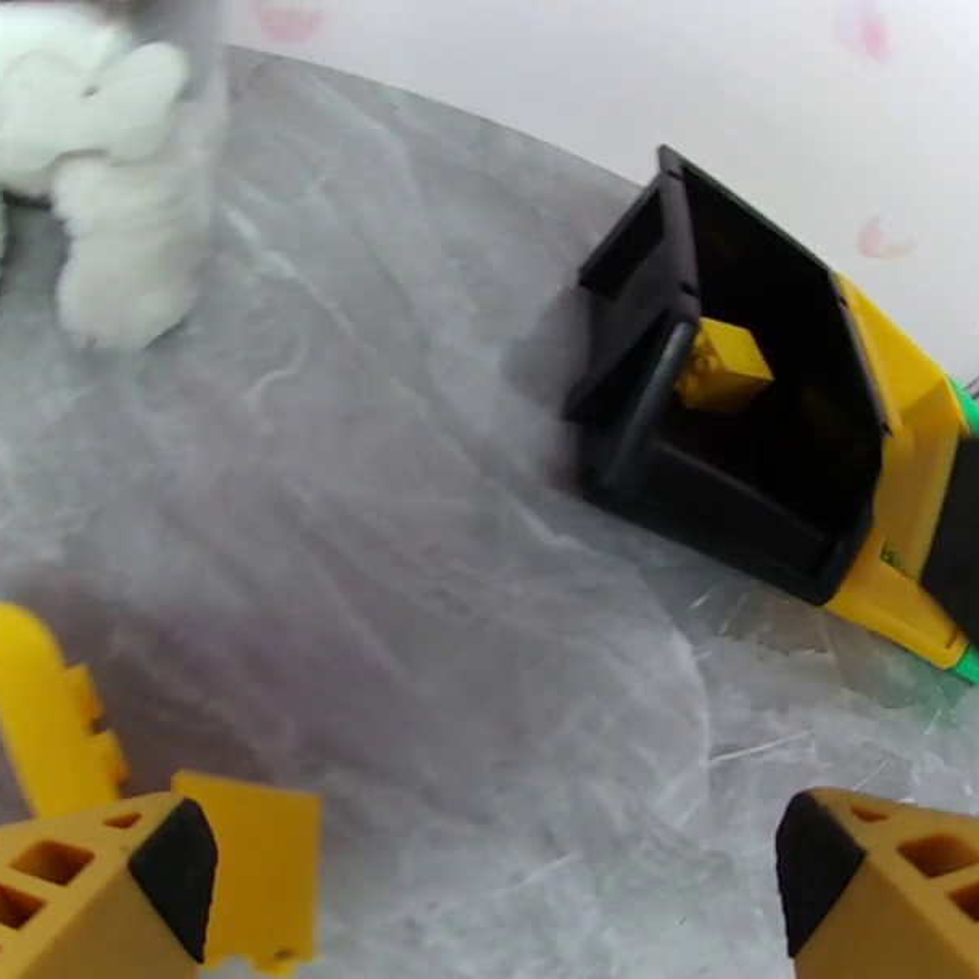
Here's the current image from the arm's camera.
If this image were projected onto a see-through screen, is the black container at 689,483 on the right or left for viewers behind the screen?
Left.

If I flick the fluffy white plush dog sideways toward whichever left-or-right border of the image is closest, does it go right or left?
Left.

